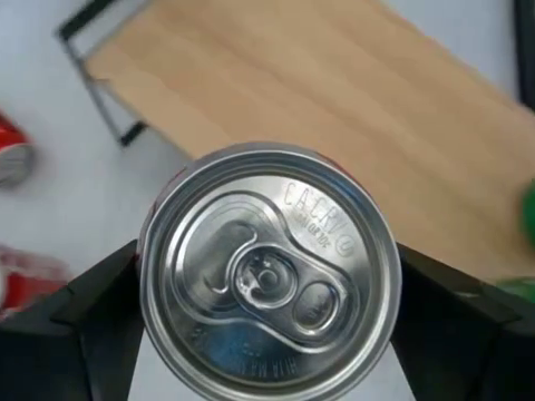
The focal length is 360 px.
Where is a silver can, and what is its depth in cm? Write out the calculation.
Location: (271, 273)
Edge pixels: (142, 271), (400, 271)
Size in pixels = 400 - 142 = 258 px
True size: about 5.6 cm
Depth = focal length * true size / size in pixels = 360 * 5.6 / 258 = 7.8 cm
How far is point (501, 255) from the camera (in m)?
0.246
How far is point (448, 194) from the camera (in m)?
0.254
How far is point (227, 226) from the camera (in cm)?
7.8
